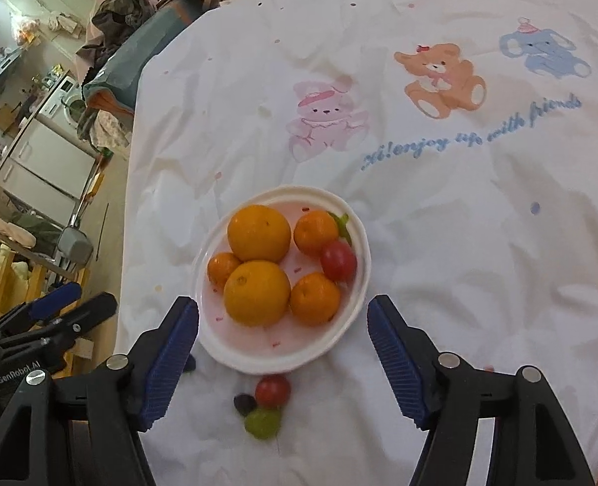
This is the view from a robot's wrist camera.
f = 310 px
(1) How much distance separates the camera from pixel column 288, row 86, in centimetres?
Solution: 42.3 centimetres
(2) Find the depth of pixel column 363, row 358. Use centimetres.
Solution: 23.6 centimetres
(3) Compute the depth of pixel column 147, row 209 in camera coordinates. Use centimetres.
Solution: 43.7 centimetres
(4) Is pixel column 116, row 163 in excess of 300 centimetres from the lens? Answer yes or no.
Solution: no
